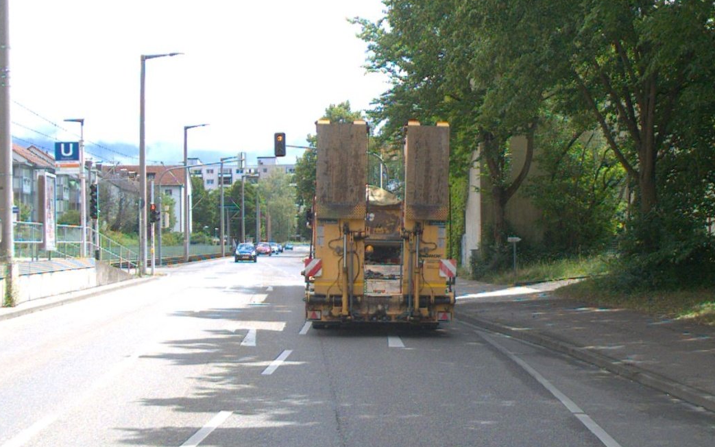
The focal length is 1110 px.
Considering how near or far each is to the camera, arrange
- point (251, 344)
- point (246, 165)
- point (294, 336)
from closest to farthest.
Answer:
point (251, 344) → point (294, 336) → point (246, 165)

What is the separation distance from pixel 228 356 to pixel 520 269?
24.4 m

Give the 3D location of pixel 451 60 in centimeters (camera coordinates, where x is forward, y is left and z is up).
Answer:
(2733, -232, 383)

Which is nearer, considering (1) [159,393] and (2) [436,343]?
(1) [159,393]

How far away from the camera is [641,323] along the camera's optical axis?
1931cm

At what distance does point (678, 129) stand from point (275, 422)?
60.7ft

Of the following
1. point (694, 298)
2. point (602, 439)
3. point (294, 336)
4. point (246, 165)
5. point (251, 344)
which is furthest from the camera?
point (246, 165)

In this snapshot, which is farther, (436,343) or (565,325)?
(565,325)

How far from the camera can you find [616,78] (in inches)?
1120

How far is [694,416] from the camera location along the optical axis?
10.3 m

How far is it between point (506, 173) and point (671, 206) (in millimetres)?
15228

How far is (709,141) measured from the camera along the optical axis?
27236mm

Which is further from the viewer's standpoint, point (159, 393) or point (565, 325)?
point (565, 325)

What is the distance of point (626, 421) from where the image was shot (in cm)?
1002

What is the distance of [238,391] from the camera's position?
11.9 meters

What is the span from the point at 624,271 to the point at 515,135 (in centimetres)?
1084

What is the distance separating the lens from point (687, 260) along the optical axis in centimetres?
2568

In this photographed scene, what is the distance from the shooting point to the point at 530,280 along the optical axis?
35.3 m

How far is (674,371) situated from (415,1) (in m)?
17.0

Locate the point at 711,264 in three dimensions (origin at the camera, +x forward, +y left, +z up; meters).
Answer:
(25.31, -8.17, -0.89)

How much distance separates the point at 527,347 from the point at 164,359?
18.7 feet

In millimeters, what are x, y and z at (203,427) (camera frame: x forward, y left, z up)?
(9667, 1344, -1697)

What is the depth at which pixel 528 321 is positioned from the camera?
20791mm
